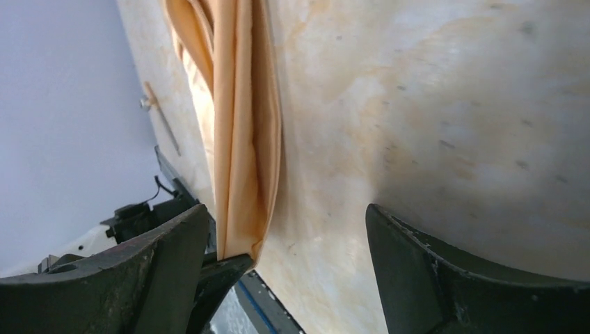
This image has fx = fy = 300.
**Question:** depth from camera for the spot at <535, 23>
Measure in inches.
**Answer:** 3.0 in.

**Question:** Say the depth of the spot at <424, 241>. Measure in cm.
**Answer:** 9.7 cm.

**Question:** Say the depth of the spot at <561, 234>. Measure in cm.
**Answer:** 8.5 cm.

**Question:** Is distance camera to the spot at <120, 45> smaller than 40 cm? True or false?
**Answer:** False.

